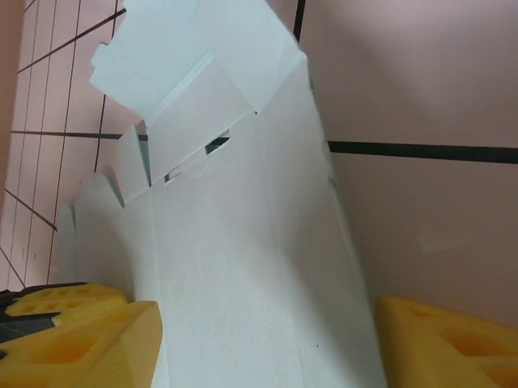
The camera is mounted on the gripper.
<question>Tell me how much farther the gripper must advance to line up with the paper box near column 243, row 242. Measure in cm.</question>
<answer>4.7</answer>
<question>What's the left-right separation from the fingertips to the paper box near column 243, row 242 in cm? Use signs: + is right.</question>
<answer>-0.9</answer>
